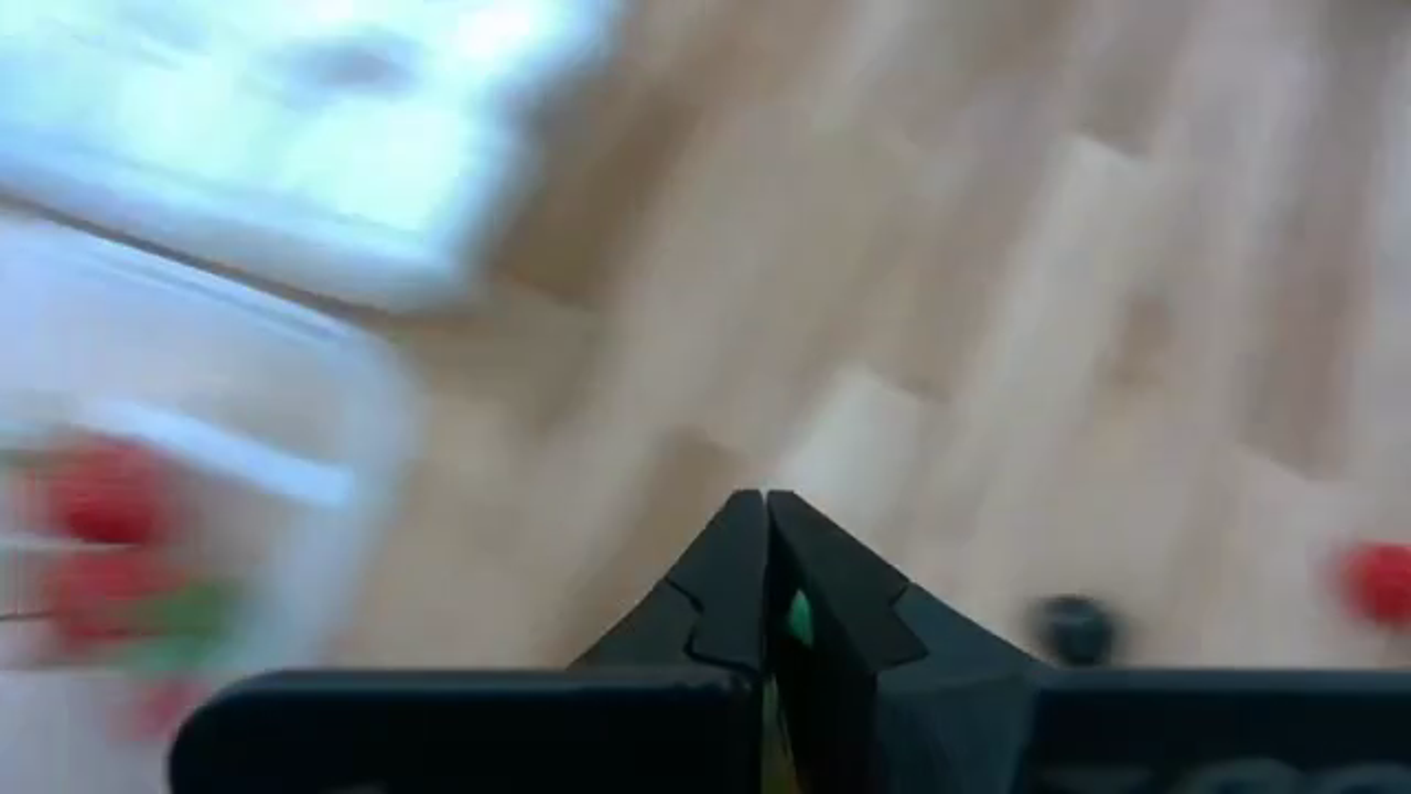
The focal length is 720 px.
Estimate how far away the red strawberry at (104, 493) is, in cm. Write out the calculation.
Physical span: about 2.8 cm
Opposite edges: (104, 437), (104, 541)
Span in pixels = 541 - 437 = 104 px
Depth = focal length * physical span / span in pixels = 720 * 2.8 / 104 = 19.4 cm
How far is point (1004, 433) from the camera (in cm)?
24.8
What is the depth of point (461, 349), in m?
0.238
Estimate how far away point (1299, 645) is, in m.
0.234
